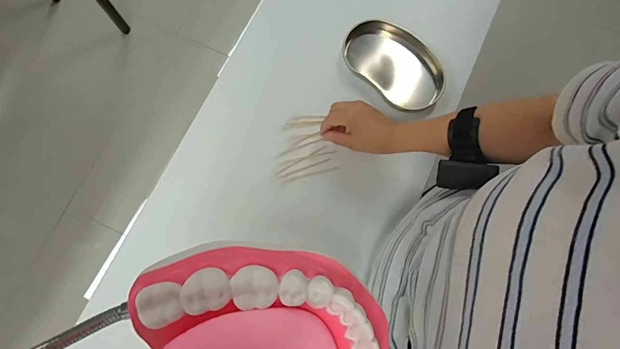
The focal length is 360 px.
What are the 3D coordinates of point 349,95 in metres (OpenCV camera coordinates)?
(0.070, -0.139, 0.633)

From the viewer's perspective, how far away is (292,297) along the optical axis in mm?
206

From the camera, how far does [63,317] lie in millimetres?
1565

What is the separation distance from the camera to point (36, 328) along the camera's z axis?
4.823 feet

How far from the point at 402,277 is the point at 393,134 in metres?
0.202

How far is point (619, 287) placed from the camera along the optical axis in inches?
7.22

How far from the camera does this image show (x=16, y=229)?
1562 millimetres

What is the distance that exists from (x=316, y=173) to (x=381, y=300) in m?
0.233

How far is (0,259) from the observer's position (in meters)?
1.480

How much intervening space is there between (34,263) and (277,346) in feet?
6.016

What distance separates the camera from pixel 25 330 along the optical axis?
4.723 ft

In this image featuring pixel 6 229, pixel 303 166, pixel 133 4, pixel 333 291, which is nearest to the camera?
pixel 333 291

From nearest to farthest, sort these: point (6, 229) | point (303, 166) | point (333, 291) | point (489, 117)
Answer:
point (333, 291)
point (489, 117)
point (303, 166)
point (6, 229)

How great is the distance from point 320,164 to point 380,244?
15.9 cm

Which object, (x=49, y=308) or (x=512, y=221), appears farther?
(x=49, y=308)

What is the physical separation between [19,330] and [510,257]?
72.28 inches

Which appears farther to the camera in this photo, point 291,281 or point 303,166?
point 303,166

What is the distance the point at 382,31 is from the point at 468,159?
316 mm

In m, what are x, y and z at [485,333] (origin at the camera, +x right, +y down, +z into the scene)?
(0.114, 0.103, 0.233)

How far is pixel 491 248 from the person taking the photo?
247mm

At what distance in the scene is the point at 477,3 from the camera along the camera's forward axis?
2.251ft

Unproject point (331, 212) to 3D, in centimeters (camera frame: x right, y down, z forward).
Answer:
(3.4, 6.1, 57.3)

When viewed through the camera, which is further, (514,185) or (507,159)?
(507,159)
